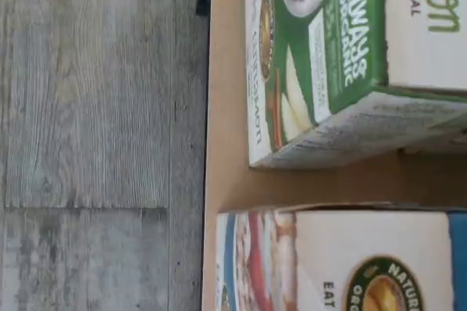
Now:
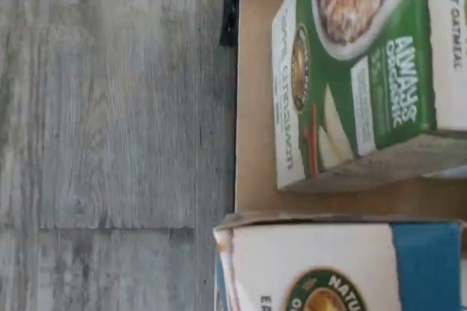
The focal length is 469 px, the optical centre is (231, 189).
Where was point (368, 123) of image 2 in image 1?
[323, 84]
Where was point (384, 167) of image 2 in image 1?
[346, 137]
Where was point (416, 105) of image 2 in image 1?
[366, 58]
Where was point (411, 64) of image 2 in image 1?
[363, 11]
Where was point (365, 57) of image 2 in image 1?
[321, 10]
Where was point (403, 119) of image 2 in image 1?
[353, 76]
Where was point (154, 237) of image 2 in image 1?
[125, 217]
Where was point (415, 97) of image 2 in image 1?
[366, 49]
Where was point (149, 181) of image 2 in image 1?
[121, 159]
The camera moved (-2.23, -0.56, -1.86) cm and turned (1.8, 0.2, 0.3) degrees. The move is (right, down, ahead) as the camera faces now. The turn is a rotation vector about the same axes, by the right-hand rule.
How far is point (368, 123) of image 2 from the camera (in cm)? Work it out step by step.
Same point in image 1: (323, 84)
Lens distortion: small
Corrected for the turn = (323, 84) rotated by (-1.8, -0.2, -0.3) degrees = (320, 99)
Parallax in x = 320 - 368 = -48 px
Pixels from centre = 320 - 231 = 89 px
Depth = (focal length · move right - pixels from centre · move ahead) / parallax = (469 · (-2.23) - 89 · (-1.86)) / (-48) = (-1045.87 - (-165.54)) / (-48) = -880.33 / (-48) = 18.3 cm
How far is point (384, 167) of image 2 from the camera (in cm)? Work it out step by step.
Same point in image 1: (346, 137)
Lens distortion: small
Corrected for the turn = (346, 137) rotated by (-1.8, -0.2, -0.3) degrees = (344, 151)
Parallax in x = 344 - 384 = -40 px
Pixels from centre = 344 - 231 = 113 px
Depth = (focal length · move right - pixels from centre · move ahead) / parallax = (469 · (-2.23) - 113 · (-1.86)) / (-40) = (-1045.87 - (-210.18)) / (-40) = -835.69 / (-40) = 20.9 cm
